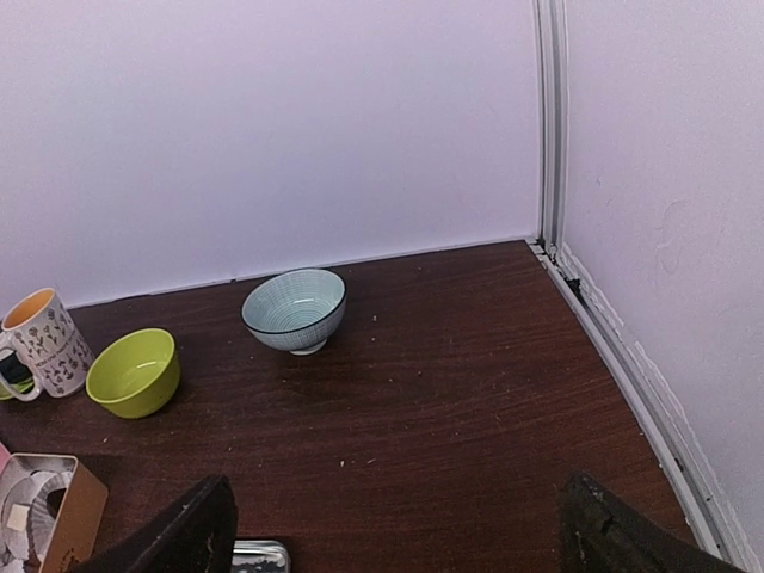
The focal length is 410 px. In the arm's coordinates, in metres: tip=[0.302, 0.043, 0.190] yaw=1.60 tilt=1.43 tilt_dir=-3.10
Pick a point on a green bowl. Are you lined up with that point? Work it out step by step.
Green bowl: at (135, 371)
Where the gripper would land if lowered straight down: below the image
Gap right in the image ≈ -0.321 m
Gap up in the image ≈ 0.238 m
Image right, in the arm's axes = (cos(yaw), sin(yaw)) = (cos(1.60), sin(1.60)) = (-0.029, 1.000)
Image up, in the arm's axes = (-sin(yaw), cos(yaw)) = (-1.000, -0.029)
Move = gap right × image right + gap up × image up = -0.321 × (-0.029, 1.000) + 0.238 × (-1.000, -0.029) = (-0.229, -0.328) m
Goal = tip + move = (0.302, 0.043) + (-0.229, -0.328) = (0.073, -0.285) m
Length of the move = √((-0.229)² + (-0.328)²) = 0.400 m
Lined up (within 0.02 m)? 0.400 ≥ 0.02, so no
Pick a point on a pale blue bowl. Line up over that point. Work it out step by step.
Pale blue bowl: at (295, 307)
Where the gripper would land if lowered straight down: below the image
Gap right in the image ≈ -0.128 m
Gap up in the image ≈ 0.317 m
Image right, in the arm's axes = (cos(yaw), sin(yaw)) = (cos(1.60), sin(1.60)) = (-0.029, 1.000)
Image up, in the arm's axes = (-sin(yaw), cos(yaw)) = (-1.000, -0.029)
Move = gap right × image right + gap up × image up = -0.128 × (-0.029, 1.000) + 0.317 × (-1.000, -0.029) = (-0.313, -0.137) m
Goal = tip + move = (0.302, 0.043) + (-0.313, -0.137) = (-0.011, -0.094) m
Length of the move = √((-0.313)² + (-0.137)²) = 0.342 m
Lined up before moving (within 0.02 m)? 0.342 ≥ 0.02, so no
